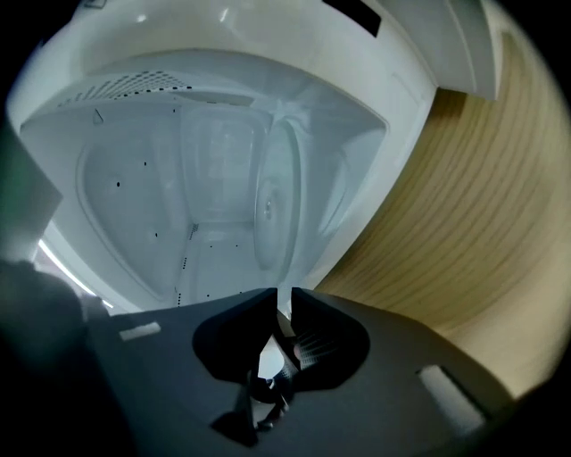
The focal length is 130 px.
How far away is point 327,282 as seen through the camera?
0.505 feet

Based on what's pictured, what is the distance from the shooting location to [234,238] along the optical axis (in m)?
0.336

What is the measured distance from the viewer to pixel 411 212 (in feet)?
0.233

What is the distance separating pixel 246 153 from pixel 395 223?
0.281m

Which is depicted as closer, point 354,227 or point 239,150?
point 354,227

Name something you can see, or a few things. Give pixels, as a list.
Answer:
- clear glass turntable plate [272, 210]

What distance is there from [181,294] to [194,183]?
0.226m

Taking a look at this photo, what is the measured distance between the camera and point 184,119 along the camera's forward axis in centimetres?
16.8

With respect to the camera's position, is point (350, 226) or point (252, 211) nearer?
point (350, 226)

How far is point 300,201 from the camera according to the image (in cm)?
14.2

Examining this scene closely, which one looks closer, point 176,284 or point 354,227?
point 354,227

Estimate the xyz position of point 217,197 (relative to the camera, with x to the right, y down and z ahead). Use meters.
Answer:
(-0.165, -0.066, 0.300)

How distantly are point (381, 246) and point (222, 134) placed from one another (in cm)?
30.0

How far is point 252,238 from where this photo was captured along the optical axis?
0.352 metres

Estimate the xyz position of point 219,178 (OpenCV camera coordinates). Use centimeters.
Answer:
(-14.8, -10.5, 27.2)

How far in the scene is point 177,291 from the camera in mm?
184

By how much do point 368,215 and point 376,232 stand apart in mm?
25

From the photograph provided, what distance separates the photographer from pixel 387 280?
87 millimetres
